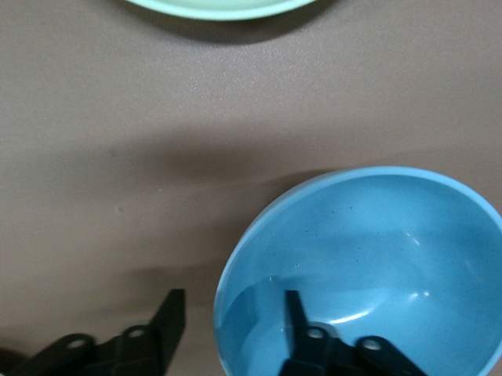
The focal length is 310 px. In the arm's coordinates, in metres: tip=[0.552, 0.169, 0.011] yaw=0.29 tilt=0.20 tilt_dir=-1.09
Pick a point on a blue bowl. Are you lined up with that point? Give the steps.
Blue bowl: pixel (389, 251)
Spot straight below the gripper: (234, 306)
Error right in the picture ≈ 0.085 m
Error up in the picture ≈ 0.028 m
Picture right, in the arm's axes = (cos(yaw), sin(yaw)) = (cos(0.29), sin(0.29)) = (0.958, 0.286)
Picture up, in the arm's axes = (-sin(yaw), cos(yaw)) = (-0.286, 0.958)
Move = error right · picture right + error up · picture up = 0.085 · (0.958, 0.286) + 0.028 · (-0.286, 0.958) = (0.073, 0.051) m
New position = tip + move = (0.552, 0.169) + (0.073, 0.051) = (0.625, 0.220) m
Length of the move = √(0.073² + 0.051²) = 0.089 m
Lined up (within 0.02 m)? 0.089 ≥ 0.02, so no
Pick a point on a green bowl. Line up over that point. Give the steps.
Green bowl: pixel (202, 13)
Spot straight below the gripper: (234, 306)
Error right in the picture ≈ -0.008 m
Error up in the picture ≈ 0.140 m
Picture right, in the arm's axes = (cos(yaw), sin(yaw)) = (cos(0.29), sin(0.29)) = (0.958, 0.286)
Picture up, in the arm's axes = (-sin(yaw), cos(yaw)) = (-0.286, 0.958)
Move = error right · picture right + error up · picture up = -0.008 · (0.958, 0.286) + 0.140 · (-0.286, 0.958) = (-0.048, 0.132) m
New position = tip + move = (0.552, 0.169) + (-0.048, 0.132) = (0.504, 0.301) m
Length of the move = √((-0.048)² + 0.132²) = 0.140 m
Lined up before moving (within 0.02 m)? 0.140 ≥ 0.02, so no
